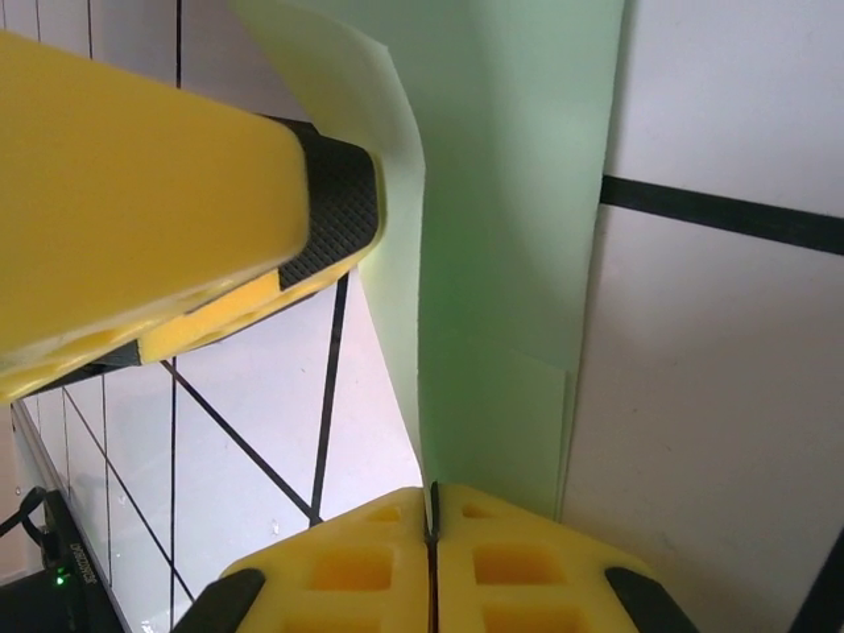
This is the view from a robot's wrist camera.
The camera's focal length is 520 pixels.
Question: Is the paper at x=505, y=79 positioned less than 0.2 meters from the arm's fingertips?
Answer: Yes.

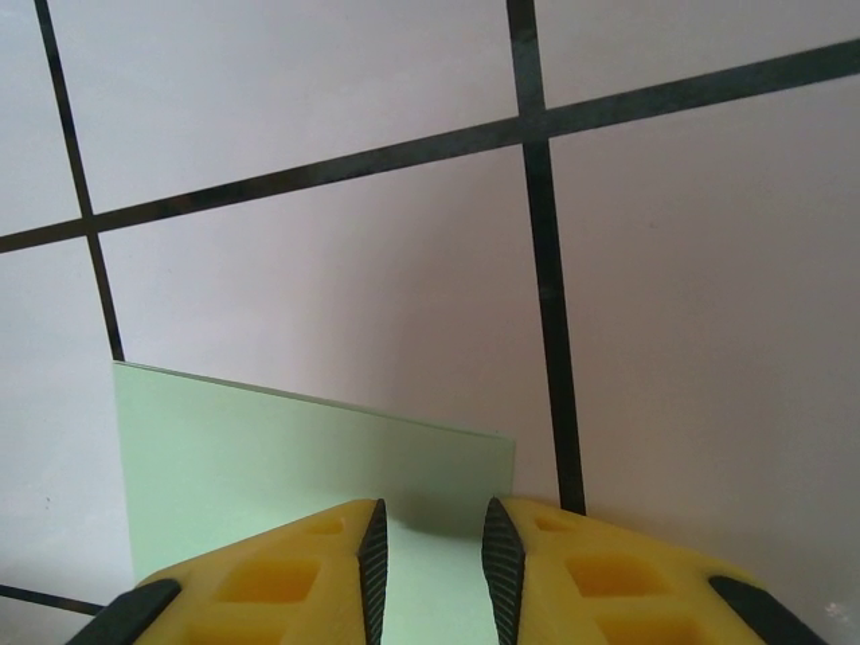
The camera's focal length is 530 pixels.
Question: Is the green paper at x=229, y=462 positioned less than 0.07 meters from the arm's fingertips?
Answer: Yes.

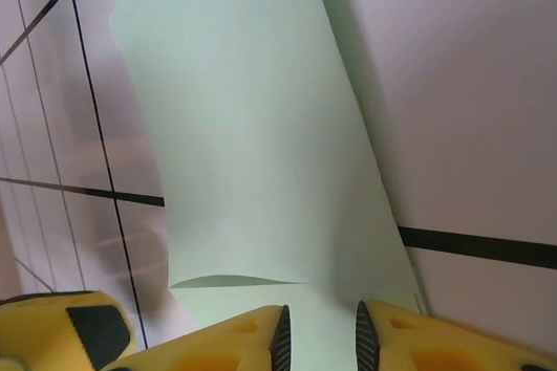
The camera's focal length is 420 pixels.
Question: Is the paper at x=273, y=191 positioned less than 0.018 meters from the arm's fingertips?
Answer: No.

